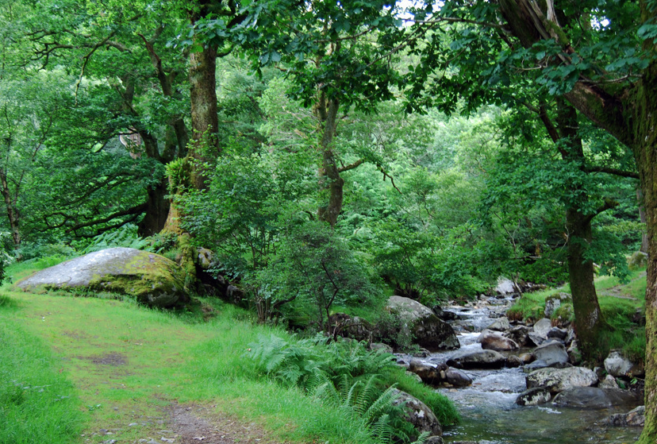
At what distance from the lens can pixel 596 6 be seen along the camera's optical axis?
6956mm

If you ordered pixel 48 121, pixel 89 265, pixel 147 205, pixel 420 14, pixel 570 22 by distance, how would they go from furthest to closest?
pixel 147 205, pixel 48 121, pixel 89 265, pixel 570 22, pixel 420 14

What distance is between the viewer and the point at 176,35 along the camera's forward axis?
6.25m

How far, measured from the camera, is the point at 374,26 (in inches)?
225

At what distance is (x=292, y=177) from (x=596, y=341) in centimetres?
804

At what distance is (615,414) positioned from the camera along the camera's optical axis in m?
9.23

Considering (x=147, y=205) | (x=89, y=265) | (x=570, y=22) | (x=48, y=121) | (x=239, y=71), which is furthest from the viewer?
(x=239, y=71)

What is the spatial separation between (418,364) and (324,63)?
794 cm

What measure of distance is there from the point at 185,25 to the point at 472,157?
23791 millimetres

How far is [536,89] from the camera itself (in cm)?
854

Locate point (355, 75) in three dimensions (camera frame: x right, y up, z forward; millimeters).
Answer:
(367, 1915, 6970)

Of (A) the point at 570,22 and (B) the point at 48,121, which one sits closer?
(A) the point at 570,22

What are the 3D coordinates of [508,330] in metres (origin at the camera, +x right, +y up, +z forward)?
(6.04, -3.64, 17.51)

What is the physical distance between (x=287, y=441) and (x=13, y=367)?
330 centimetres

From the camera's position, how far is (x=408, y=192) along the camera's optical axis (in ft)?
85.5

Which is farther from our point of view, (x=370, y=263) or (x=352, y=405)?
(x=370, y=263)

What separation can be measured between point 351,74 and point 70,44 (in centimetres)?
1264

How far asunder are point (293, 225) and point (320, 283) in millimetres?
1261

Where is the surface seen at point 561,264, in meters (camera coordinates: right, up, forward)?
(5.42, -0.98, 12.11)

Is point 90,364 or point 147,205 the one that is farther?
point 147,205

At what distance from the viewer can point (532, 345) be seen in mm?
15788

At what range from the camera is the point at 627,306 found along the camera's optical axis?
48.1 feet

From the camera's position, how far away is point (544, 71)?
15.3 ft
